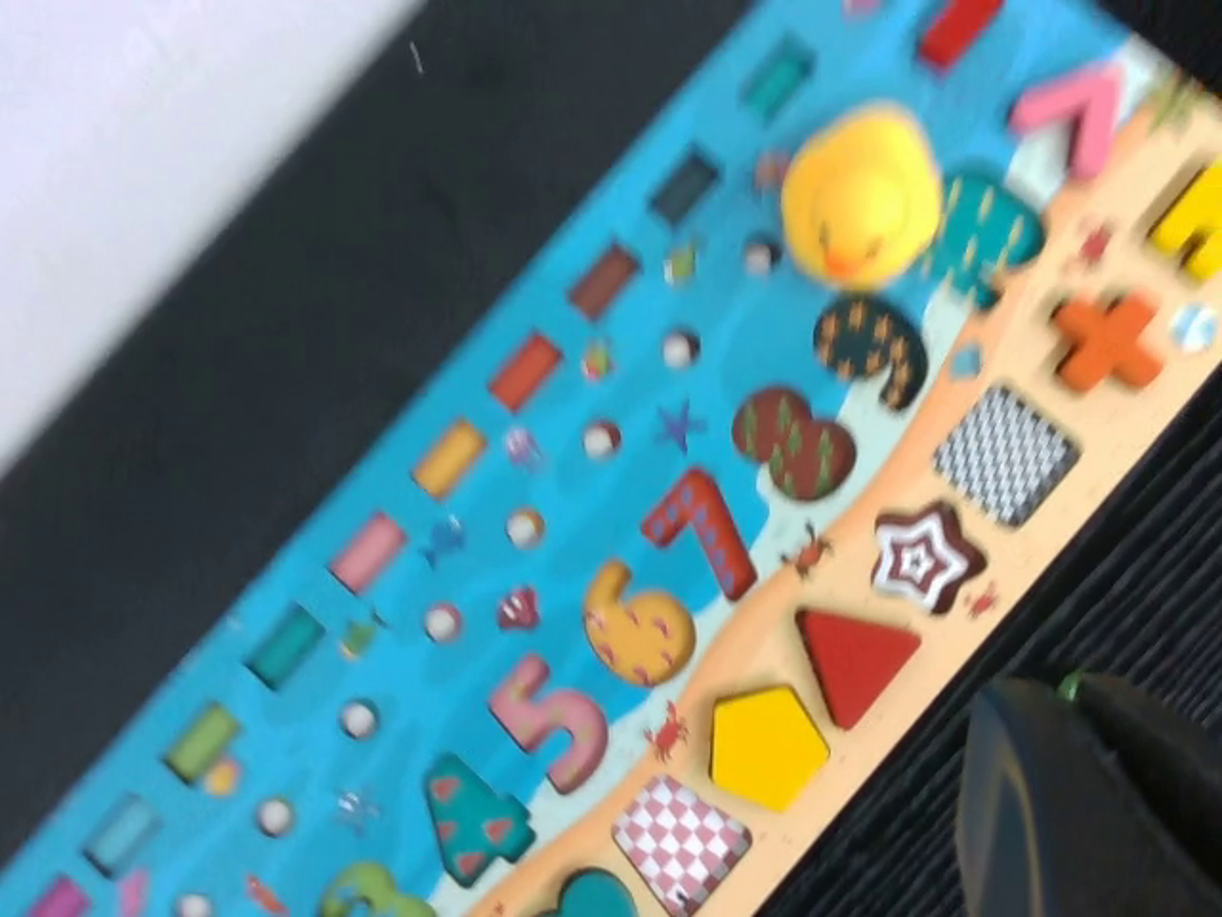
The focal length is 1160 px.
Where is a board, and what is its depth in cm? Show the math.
Pixel: (573, 478)
Opposite edges: (447, 366), (889, 752)
Size in pixels = √((889 - 447)² + (752 - 366)²) = 587 px
Physical size ≈ 17.2 cm
Distance from the camera = focal length · physical size / size in pixels = 1160 · 17.2 / 587 = 34.0 cm
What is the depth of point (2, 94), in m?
0.38
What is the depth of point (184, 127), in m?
0.37
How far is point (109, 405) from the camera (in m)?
0.36
